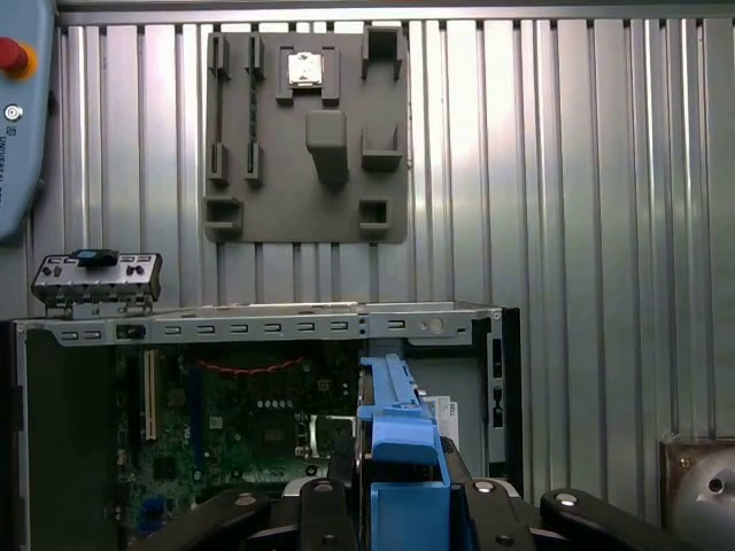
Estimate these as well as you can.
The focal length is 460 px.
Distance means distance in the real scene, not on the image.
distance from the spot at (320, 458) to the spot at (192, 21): 47.3 centimeters
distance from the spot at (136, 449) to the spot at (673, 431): 56.0 centimeters
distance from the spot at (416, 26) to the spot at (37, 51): 37.9 centimeters
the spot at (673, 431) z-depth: 48.2 centimeters
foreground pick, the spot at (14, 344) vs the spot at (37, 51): The spot at (14, 344)
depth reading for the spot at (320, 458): 45.0 centimeters
